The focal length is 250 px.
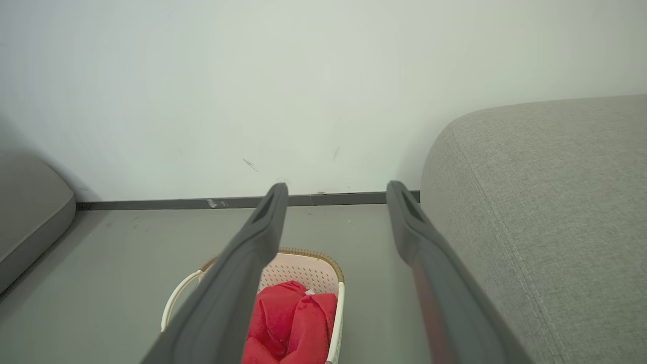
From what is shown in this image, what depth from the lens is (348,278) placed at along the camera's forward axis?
578mm

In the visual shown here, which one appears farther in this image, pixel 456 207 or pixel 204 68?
pixel 204 68

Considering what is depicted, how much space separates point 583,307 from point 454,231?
0.15m

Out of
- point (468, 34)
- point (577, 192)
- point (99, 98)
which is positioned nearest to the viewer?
point (577, 192)

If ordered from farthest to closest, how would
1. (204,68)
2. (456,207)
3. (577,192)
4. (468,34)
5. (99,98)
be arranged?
(99,98) → (204,68) → (468,34) → (456,207) → (577,192)

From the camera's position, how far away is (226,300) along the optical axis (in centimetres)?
6.2

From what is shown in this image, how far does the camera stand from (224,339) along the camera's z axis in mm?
57

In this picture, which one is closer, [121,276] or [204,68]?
[204,68]

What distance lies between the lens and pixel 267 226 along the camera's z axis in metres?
0.08

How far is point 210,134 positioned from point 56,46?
415 millimetres

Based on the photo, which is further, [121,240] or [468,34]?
[121,240]

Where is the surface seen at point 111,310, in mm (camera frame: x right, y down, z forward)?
(-550, 340, 611)

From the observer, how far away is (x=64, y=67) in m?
0.59

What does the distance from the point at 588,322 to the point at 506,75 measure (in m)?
0.46

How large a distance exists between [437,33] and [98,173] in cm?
109.3

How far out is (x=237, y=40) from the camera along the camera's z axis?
0.50 m

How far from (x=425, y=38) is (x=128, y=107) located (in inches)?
29.23

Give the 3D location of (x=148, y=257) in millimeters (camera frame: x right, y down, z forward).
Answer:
(-529, 237, 731)

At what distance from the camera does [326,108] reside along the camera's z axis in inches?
22.47

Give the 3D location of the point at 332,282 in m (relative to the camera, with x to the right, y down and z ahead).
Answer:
(0.016, 0.191, 0.457)

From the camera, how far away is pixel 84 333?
571 millimetres

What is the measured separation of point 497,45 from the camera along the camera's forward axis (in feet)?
1.43

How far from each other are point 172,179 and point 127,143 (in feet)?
0.53
